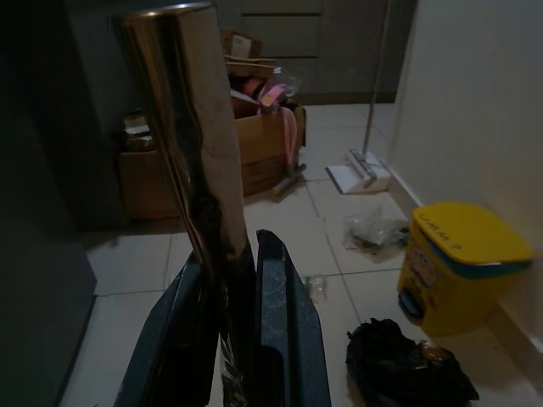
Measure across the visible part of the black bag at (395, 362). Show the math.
Real size ≈ 24.0 cm
Edge pixels: (346, 362), (458, 362)
Apparent size = 458 − 346 = 112 px
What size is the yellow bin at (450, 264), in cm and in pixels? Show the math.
Real size ≈ 33.7 cm
Edge pixels: (408, 317), (492, 214)
Apparent size = √((492 − 408)² + (317 − 214)²) = 133 px
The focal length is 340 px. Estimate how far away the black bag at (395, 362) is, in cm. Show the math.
Distance = focal length × real size ÷ apparent size = 340 × 24.0 ÷ 112 = 72.9 cm
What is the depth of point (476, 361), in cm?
82.6
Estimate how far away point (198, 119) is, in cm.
6.2
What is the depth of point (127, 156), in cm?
105.8
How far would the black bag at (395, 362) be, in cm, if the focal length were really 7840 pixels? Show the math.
Distance = focal length × real size ÷ apparent size = 7840 × 24.0 ÷ 112 = 1680.0 cm
